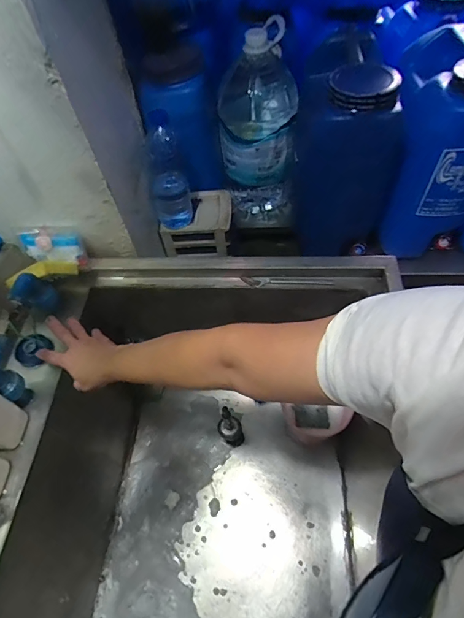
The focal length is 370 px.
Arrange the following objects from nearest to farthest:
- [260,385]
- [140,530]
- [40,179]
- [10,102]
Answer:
1. [260,385]
2. [10,102]
3. [40,179]
4. [140,530]

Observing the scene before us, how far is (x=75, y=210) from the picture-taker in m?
0.632

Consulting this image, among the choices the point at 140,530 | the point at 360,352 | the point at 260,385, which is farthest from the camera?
the point at 140,530

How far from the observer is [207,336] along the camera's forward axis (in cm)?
40.4

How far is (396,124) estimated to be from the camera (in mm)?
652

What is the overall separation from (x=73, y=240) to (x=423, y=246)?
803 millimetres

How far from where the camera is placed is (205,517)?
802 mm

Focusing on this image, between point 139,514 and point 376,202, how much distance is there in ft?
2.977

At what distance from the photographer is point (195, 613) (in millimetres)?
714

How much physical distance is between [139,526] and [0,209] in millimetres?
693

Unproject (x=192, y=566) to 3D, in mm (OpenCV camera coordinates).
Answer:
(-81, 530, 757)

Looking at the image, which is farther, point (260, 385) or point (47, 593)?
point (47, 593)

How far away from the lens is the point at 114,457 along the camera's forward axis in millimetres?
873

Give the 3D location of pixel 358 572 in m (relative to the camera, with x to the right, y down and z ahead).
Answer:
(0.252, 0.527, 0.736)

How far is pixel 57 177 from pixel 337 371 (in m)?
0.527

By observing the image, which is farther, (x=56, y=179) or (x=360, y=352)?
(x=56, y=179)

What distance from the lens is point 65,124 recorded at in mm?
499

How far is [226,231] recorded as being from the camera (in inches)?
33.38

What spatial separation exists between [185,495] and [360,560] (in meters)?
0.386

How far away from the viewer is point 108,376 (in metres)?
0.516

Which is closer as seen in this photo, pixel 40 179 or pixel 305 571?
pixel 40 179

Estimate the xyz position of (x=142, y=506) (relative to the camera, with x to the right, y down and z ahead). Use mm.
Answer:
(-201, 441, 822)

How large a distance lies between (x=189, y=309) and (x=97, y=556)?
0.584 m
